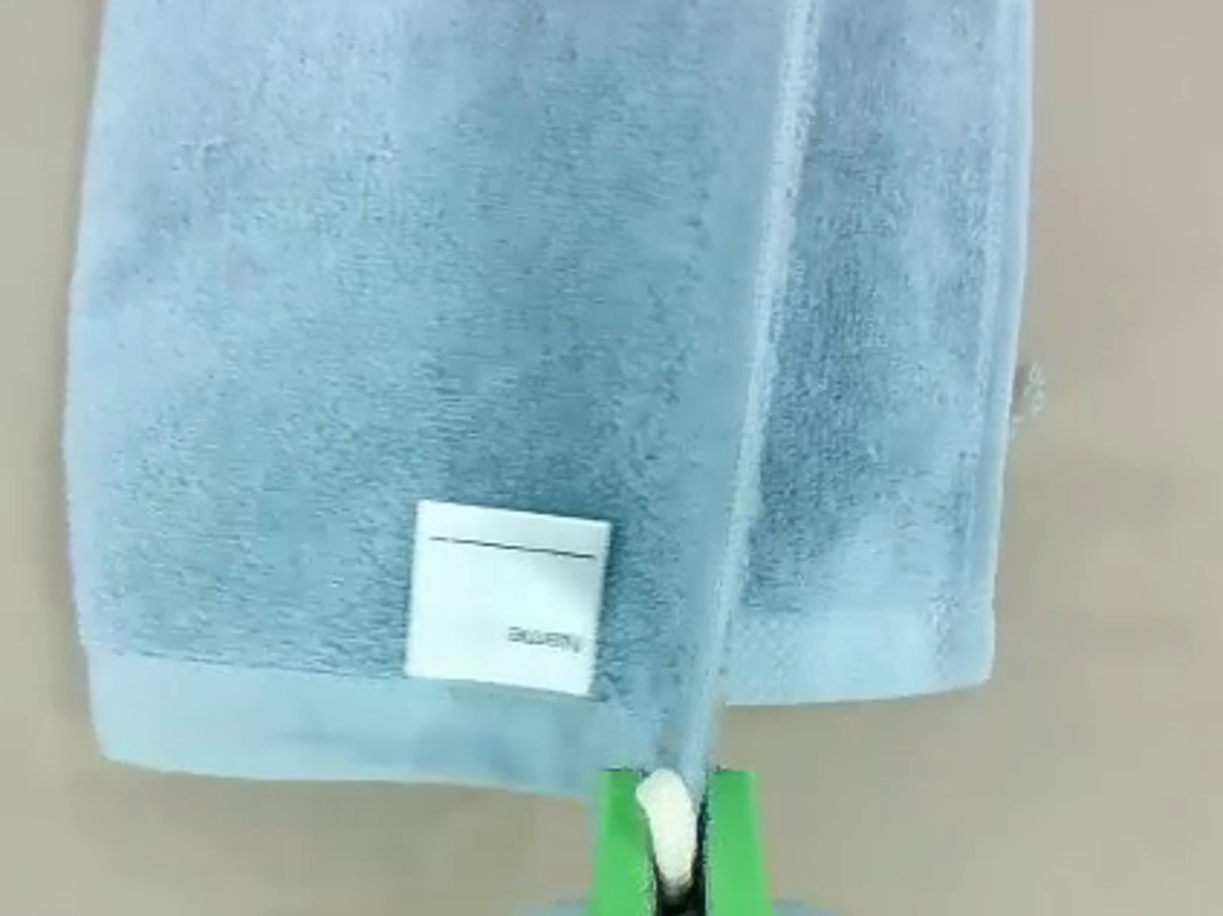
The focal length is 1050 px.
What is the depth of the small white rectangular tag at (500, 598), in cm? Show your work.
Actual size ≈ 3.5 cm
Edges: (411, 588), (600, 610)
Size in pixels = √((600 − 411)² + (610 − 588)²) = 190 px
Depth = focal length × actual size / size in pixels = 1050 × 3.5 / 190 = 19.3 cm
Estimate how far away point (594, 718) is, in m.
0.198
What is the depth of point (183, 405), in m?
0.178
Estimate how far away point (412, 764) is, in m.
0.197
